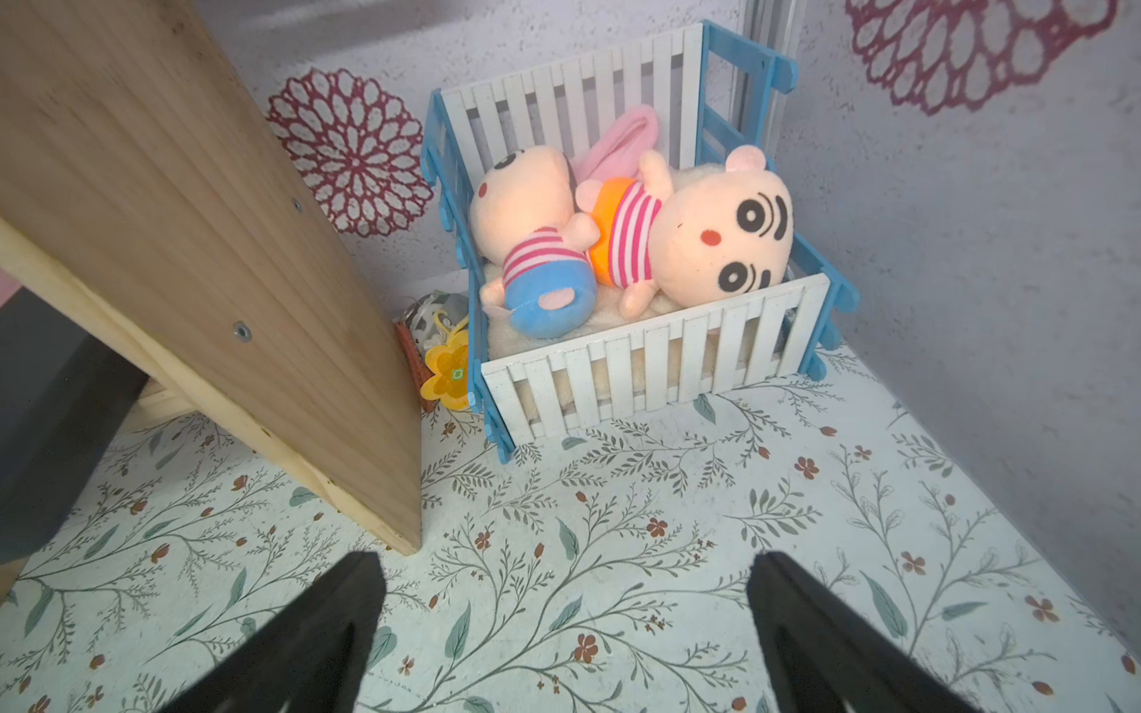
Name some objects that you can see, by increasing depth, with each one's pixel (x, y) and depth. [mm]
- wooden board: [146, 196], 163 mm
- wooden board: [157, 404], 171 mm
- plush toy: [729, 232], 293 mm
- wooden board: [500, 384], 310 mm
- wooden board: [578, 362], 311 mm
- wooden board: [539, 374], 311 mm
- wooden board: [618, 356], 315 mm
- white and blue toy crib: [557, 389], 330 mm
- plush toy: [524, 220], 347 mm
- yellow flower toy: [448, 362], 384 mm
- wooden board: [693, 41], 405 mm
- pink fabric: [617, 154], 419 mm

